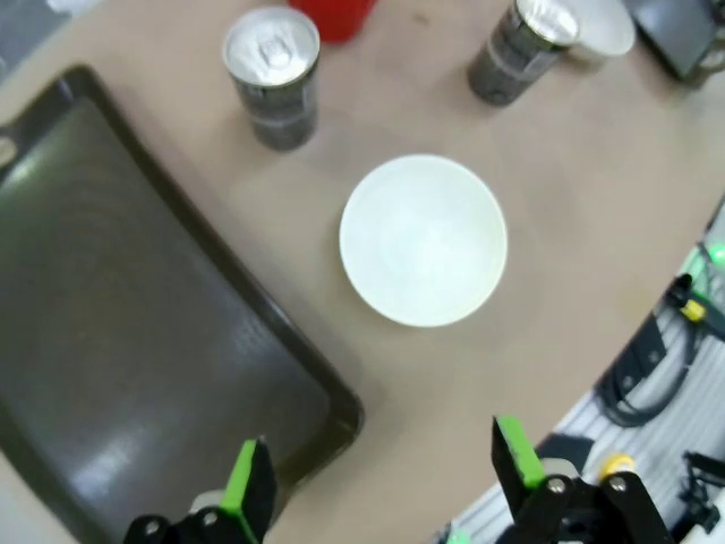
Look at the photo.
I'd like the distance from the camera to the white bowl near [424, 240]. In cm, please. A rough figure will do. 26 centimeters.
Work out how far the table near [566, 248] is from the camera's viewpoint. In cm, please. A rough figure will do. 33 centimeters.
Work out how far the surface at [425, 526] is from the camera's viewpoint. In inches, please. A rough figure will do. 12 inches.
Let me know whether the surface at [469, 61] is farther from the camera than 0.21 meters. Yes.
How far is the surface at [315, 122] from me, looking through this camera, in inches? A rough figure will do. 11 inches.
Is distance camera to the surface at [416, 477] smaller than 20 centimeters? No.
